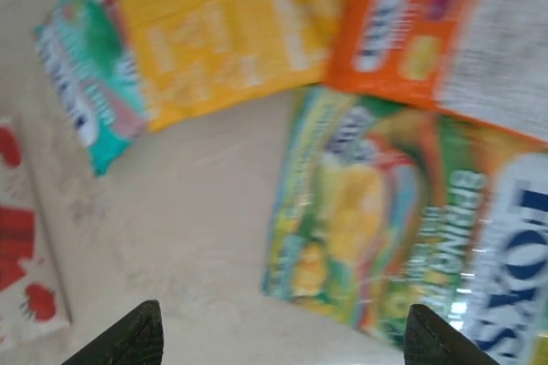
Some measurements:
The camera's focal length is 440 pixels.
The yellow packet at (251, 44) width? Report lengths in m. 0.054m
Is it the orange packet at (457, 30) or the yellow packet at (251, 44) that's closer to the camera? the orange packet
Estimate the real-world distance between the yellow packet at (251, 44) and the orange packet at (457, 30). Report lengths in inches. 3.9in
